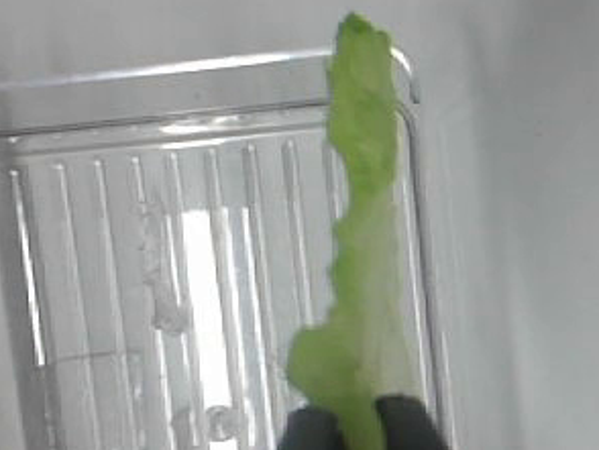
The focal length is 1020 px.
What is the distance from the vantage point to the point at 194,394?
0.286 meters

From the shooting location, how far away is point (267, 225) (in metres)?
0.275

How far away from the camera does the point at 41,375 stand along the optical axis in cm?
29.4

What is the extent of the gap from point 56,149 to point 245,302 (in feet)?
0.219

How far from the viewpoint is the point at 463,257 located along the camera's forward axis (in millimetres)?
267

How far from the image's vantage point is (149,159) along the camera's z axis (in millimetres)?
278

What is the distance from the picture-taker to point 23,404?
0.296 metres

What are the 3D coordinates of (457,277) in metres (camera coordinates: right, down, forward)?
(0.042, 0.014, 0.268)

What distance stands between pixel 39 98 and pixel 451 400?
0.138 meters

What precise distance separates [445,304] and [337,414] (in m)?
0.162

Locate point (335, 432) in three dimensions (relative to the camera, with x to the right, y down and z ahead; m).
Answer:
(0.004, 0.022, 0.108)

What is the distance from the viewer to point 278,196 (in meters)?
0.274

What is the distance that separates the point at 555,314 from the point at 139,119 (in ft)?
0.401

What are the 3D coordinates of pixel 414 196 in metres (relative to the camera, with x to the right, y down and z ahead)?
(0.030, -0.008, 0.268)

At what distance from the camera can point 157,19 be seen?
0.889ft

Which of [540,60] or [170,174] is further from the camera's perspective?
[170,174]

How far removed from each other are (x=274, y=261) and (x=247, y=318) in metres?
0.018

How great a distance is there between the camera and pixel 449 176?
0.264 meters

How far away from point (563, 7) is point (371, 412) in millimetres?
169
